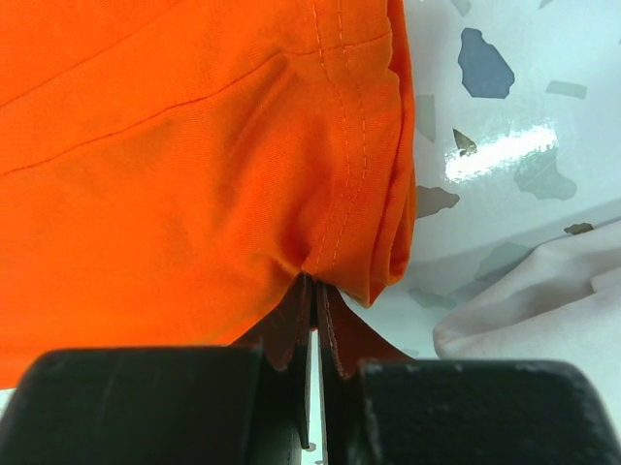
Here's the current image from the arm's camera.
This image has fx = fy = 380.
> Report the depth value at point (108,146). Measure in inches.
5.4 inches
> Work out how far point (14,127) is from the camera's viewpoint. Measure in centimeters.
14.0 centimeters
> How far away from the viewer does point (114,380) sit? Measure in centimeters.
3.2 centimeters
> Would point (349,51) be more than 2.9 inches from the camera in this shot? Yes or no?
Yes
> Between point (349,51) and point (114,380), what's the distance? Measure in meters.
0.101 meters
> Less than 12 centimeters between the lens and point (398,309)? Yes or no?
No
